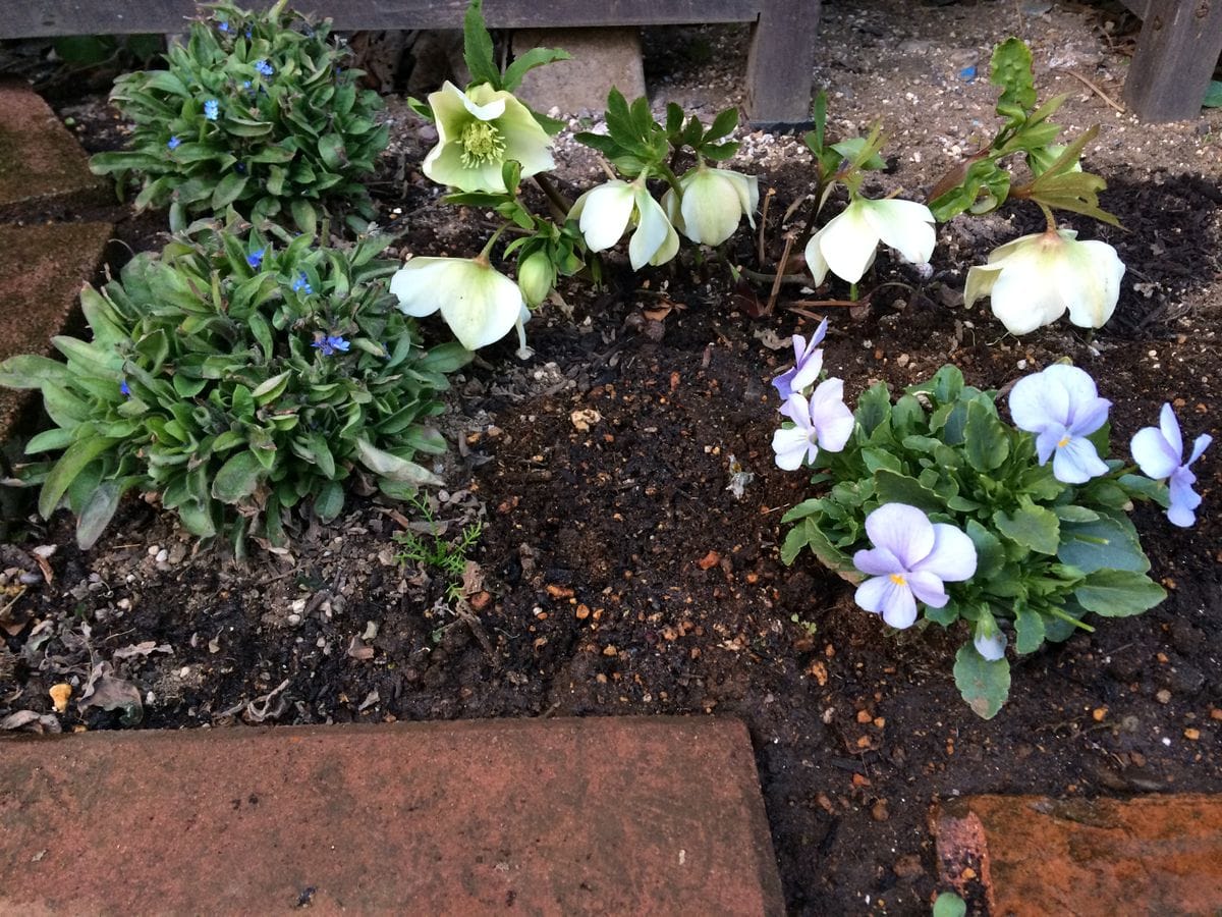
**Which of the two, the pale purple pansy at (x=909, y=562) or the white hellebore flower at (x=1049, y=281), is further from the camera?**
the white hellebore flower

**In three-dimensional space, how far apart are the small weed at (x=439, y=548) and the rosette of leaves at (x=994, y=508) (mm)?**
241 mm

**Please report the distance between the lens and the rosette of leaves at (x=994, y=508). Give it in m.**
0.535 m

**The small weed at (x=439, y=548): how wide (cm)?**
4.1 cm

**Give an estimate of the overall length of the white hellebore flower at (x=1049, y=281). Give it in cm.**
6.8 cm

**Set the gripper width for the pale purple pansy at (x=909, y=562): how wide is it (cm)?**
4.2 cm

